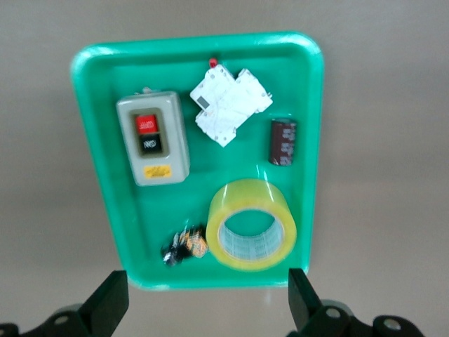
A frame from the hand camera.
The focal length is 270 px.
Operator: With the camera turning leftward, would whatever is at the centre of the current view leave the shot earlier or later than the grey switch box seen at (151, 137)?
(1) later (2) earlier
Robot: 2
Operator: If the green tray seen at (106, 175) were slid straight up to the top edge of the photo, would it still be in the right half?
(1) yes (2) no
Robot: 2
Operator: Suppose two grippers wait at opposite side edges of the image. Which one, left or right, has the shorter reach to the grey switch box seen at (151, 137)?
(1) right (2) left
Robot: 2
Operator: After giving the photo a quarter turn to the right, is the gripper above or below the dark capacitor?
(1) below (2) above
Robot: 2
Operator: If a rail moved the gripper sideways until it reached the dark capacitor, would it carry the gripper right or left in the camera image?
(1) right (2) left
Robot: 1
